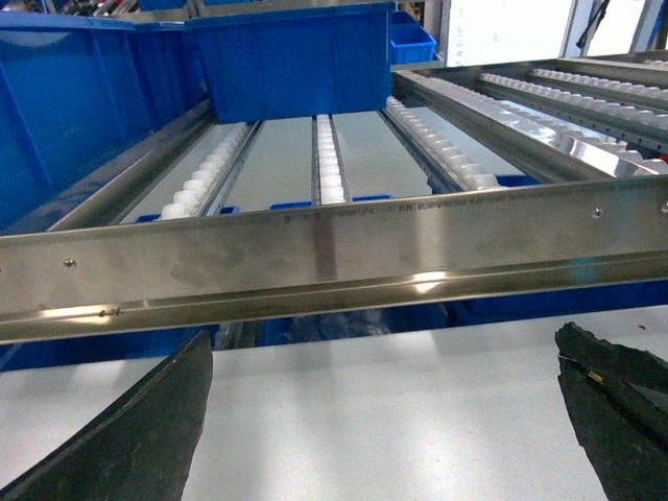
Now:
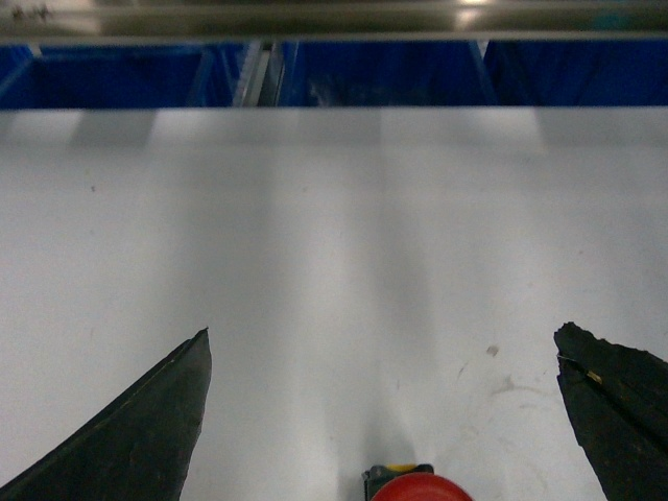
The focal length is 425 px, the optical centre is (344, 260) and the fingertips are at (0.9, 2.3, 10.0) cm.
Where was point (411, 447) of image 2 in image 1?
out of view
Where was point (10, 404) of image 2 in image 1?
out of view
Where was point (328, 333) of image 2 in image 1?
out of view
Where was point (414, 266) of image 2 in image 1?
[355, 456]
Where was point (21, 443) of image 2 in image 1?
out of view
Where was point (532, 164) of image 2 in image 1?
[432, 370]
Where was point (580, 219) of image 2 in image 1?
[467, 407]
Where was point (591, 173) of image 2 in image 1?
[471, 373]
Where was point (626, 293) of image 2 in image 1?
[503, 459]
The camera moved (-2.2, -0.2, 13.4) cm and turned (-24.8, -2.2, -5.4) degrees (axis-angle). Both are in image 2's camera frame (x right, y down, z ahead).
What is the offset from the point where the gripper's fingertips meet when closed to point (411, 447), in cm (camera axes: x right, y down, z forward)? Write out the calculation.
In image 1: out of view, so can't triangulate
Depth by eye ≈ 19.1 cm
Right of the camera = (x - centre x) * depth / focal length = (411 - 344) * 19.1 / 425 = 3.0 cm
Down from the camera = (y - centre y) * depth / focal length = (447 - 260) * 19.1 / 425 = 8.4 cm
From the fingertips = (right, down, depth) - fingertips = (3.0, 8.4, 19.1) - (0.9, 2.3, 10.0) = (2.1, 6.1, 9.1) cm
Between the fingers? no
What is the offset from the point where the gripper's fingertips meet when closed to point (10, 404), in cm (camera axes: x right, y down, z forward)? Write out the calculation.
In image 1: out of view, so can't triangulate
Depth by eye ≈ 20.8 cm
Right of the camera ≈ -16.5 cm
Down from the camera ≈ 7.1 cm
From the fingertips = (right, down, depth) - fingertips = (-16.5, 7.1, 20.8) - (0.9, 2.3, 10.0) = (-17.4, 4.8, 10.8) cm
Between the fingers? no
